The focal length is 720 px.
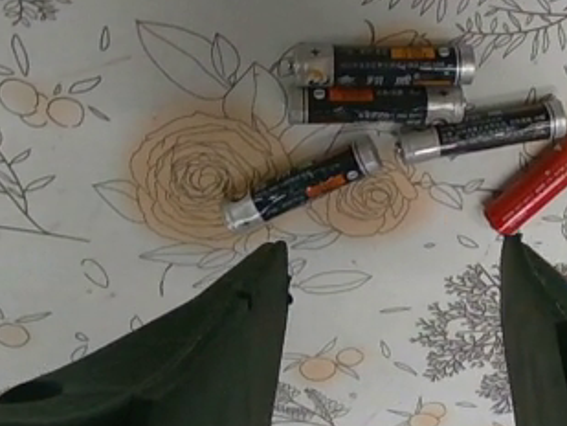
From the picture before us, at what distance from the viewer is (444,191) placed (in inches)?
7.63

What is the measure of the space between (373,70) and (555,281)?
0.069 metres

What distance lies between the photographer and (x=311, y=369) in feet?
0.764

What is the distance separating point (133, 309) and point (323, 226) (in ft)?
0.197

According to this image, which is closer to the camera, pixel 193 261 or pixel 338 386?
pixel 193 261

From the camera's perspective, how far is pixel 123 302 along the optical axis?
214 mm

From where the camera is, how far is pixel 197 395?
0.285 ft

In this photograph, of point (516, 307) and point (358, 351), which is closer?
point (516, 307)

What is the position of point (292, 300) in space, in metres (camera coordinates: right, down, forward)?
(0.003, 0.025, 0.216)

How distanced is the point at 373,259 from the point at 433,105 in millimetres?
56

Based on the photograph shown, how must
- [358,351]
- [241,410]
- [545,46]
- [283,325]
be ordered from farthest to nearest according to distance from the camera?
1. [358,351]
2. [545,46]
3. [283,325]
4. [241,410]

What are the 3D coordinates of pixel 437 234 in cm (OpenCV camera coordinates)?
(4.4, 0.6, 20.2)

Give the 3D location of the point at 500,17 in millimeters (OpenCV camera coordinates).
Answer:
(51, -46, 164)

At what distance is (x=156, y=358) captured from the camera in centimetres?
9.1

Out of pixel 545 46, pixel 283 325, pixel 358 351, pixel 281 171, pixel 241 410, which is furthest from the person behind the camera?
pixel 358 351

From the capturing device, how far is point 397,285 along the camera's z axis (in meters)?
0.214

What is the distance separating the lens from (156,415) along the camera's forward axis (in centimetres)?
7.4

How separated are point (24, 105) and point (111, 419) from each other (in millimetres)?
128

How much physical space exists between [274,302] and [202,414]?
4.6cm

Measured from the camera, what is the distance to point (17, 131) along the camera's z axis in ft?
0.594

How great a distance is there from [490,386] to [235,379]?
160 mm

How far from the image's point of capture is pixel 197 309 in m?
0.109

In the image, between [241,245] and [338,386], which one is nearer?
[241,245]
